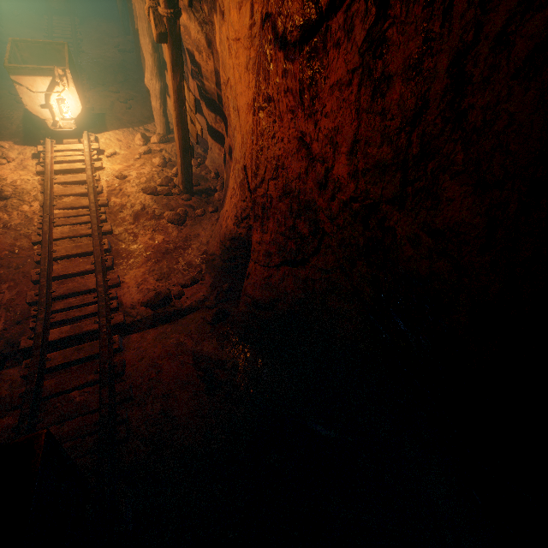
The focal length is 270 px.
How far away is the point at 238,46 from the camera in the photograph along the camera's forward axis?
9.62 ft

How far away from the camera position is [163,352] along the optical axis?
3.60 metres

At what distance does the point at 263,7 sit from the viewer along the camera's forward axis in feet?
7.52

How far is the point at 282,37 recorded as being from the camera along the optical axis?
1.96 meters

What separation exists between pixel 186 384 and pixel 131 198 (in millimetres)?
4092

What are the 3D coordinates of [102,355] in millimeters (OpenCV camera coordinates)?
(-2098, 999, 3348)

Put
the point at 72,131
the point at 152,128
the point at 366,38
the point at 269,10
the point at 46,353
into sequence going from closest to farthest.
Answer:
1. the point at 366,38
2. the point at 269,10
3. the point at 46,353
4. the point at 72,131
5. the point at 152,128

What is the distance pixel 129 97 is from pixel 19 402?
27.8ft

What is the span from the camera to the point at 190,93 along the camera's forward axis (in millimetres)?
4402

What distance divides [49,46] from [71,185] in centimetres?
333

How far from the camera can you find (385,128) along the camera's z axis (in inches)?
55.5

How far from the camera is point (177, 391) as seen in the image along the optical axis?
124 inches

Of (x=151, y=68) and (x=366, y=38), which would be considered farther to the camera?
(x=151, y=68)

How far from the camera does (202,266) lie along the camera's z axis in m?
4.73

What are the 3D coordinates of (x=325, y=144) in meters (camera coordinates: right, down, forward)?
(0.37, -0.92, 1.94)

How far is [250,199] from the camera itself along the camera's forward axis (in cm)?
364

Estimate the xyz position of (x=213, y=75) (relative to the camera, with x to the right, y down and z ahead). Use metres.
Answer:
(-1.04, -3.41, 4.71)

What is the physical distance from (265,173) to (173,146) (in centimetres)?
526

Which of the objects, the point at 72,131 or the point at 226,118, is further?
the point at 72,131

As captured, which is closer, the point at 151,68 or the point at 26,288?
the point at 26,288

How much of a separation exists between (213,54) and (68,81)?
3386mm

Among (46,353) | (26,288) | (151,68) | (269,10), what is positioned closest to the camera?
(269,10)

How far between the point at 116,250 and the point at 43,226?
117 cm
